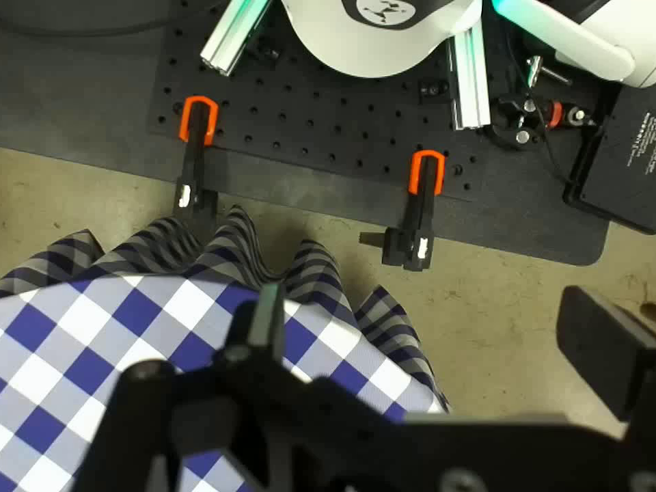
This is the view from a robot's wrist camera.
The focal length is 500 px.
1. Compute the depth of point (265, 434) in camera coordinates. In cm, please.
9.9
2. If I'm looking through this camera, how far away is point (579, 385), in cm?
143.4
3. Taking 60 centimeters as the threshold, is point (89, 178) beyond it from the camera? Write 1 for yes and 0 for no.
1
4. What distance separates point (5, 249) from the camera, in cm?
129.0
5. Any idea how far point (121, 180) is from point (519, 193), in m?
1.096
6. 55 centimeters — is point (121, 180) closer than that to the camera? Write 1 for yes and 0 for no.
0
